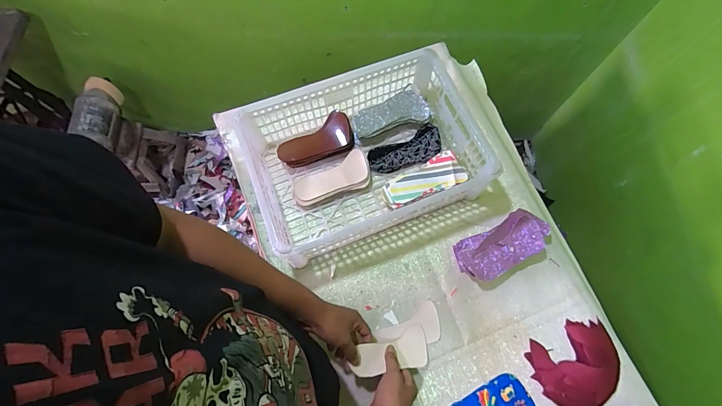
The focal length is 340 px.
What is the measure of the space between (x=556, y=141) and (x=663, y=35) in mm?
526

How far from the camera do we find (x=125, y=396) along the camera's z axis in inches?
7.64

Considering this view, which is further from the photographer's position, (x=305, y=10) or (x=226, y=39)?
(x=226, y=39)

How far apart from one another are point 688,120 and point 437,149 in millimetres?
621

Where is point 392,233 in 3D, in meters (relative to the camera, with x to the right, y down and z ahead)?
(0.068, 0.065, 0.722)

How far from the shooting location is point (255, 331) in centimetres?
35.1

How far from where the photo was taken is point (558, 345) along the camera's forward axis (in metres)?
0.64

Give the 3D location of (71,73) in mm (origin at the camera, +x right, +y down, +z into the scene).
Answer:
(-1020, -457, 1190)

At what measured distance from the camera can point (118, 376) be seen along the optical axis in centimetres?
19.3

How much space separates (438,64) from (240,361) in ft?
2.10

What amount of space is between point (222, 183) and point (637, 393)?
4.790ft

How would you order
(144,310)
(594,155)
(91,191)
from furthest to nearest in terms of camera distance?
(594,155) → (91,191) → (144,310)

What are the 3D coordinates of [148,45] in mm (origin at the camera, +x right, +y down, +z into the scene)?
(-695, -516, 1106)

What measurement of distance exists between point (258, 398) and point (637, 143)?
1173mm

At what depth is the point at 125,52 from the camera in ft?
3.73

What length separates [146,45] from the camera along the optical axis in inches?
43.63

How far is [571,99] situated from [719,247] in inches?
26.32

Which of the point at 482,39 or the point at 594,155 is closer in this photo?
the point at 482,39

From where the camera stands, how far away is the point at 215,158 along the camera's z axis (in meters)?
1.51

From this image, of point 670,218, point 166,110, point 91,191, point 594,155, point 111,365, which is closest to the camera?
point 111,365

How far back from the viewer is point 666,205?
2.987 feet

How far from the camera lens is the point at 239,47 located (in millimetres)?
1093

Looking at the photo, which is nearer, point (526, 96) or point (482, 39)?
point (482, 39)
